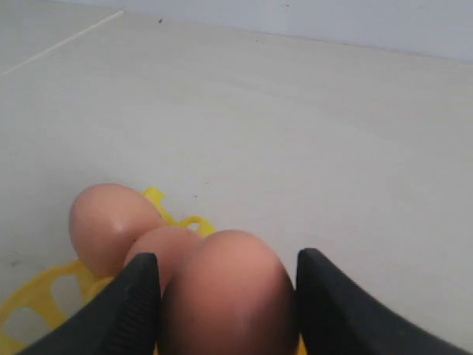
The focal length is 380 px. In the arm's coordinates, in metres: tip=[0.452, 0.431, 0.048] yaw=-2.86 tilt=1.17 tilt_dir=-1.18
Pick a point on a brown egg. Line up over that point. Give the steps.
Brown egg: pixel (227, 306)
Spot straight below the gripper: (226, 280)
Error right in the image: about 0.004 m
Error up in the image: about -0.017 m
Image right, in the arm's axes = (cos(yaw), sin(yaw)) = (cos(-2.86), sin(-2.86)) = (-0.961, -0.278)
Image up, in the arm's axes = (-sin(yaw), cos(yaw)) = (0.278, -0.961)
Move = error right * image right + error up * image up = 0.004 * (-0.961, -0.278) + (-0.017) * (0.278, -0.961) = (-0.009, 0.015) m
Goal = tip + move = (0.452, 0.431) + (-0.009, 0.015) = (0.443, 0.446) m
Distance to move = sqrt((-0.009)^2 + 0.015^2) = 0.017 m
Lined up before moving (within 0.02 m)? 0.017 < 0.02, so yes
